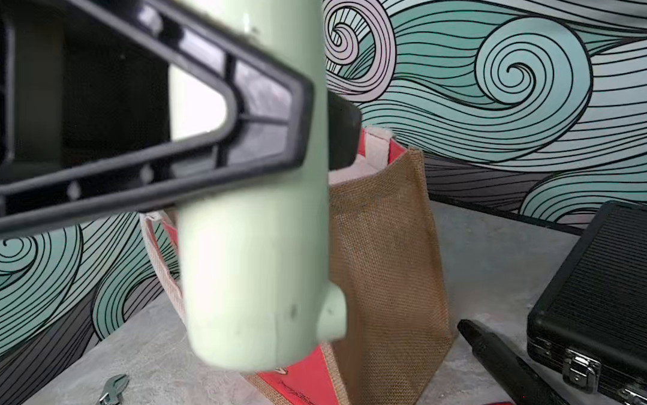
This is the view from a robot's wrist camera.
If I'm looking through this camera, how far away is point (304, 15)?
The depth of point (304, 15) is 3.7 inches.
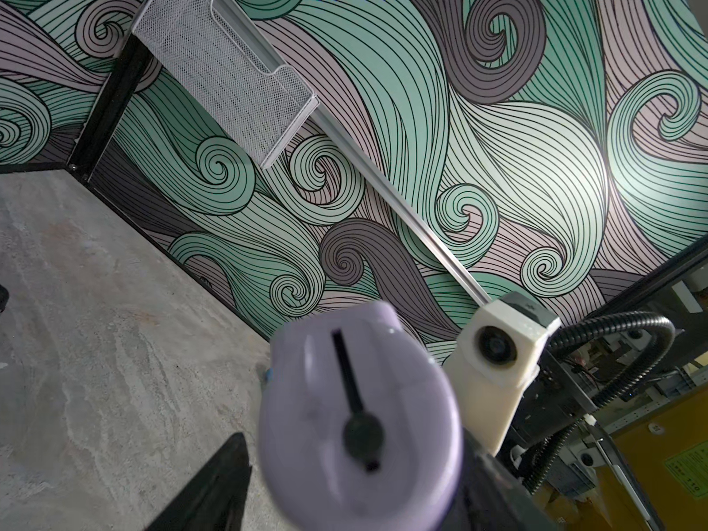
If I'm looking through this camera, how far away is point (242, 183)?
The depth of point (242, 183) is 24.7 inches.
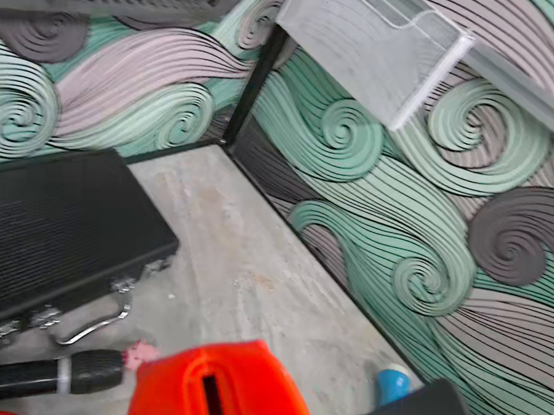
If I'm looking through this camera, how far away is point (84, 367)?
The depth of point (84, 367) is 15.9 inches.
